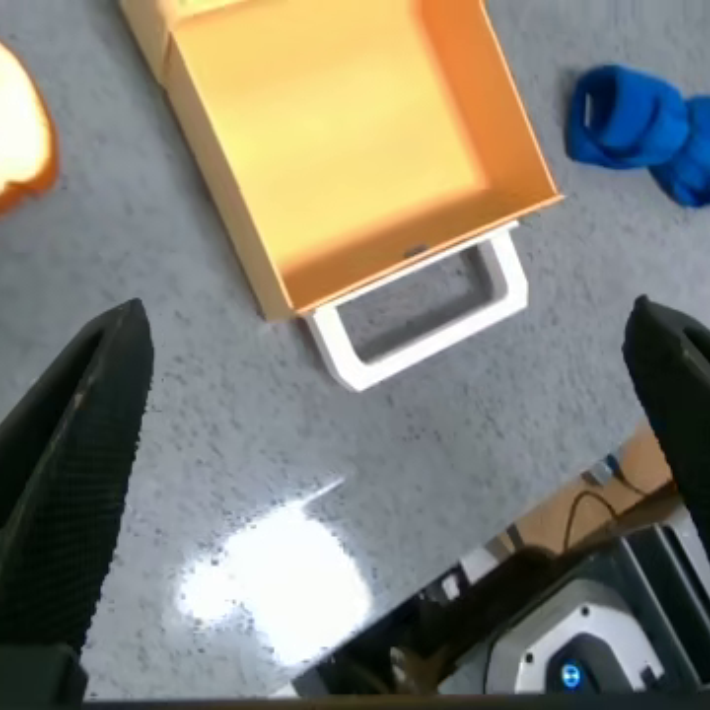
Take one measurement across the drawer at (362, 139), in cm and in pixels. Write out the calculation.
Actual span ≈ 20.1 cm
Edges: (217, 207), (510, 72)
Span in pixels = √((510 - 217)² + (207 - 72)²) = 323 px
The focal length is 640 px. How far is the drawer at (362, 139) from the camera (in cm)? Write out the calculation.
Depth = focal length × actual span / span in pixels = 640 × 20.1 / 323 = 39.8 cm
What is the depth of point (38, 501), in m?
0.074
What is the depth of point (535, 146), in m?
0.398
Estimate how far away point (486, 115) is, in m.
0.423
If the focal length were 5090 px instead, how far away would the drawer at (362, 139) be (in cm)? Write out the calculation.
Depth = focal length × actual span / span in pixels = 5090 × 20.1 / 323 = 316.7 cm
